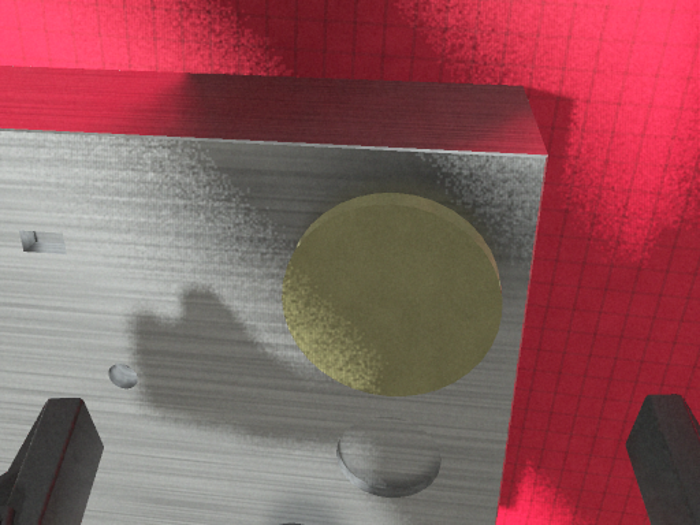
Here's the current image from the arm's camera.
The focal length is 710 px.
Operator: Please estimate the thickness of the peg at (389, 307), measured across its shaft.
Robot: 5.0 centimeters
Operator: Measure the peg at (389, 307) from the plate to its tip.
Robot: 0.7 centimeters
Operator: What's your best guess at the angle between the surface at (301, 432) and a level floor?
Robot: 0°
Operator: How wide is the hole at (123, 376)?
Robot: 0.8 centimeters
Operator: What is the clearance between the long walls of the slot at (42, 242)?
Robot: 0.6 centimeters
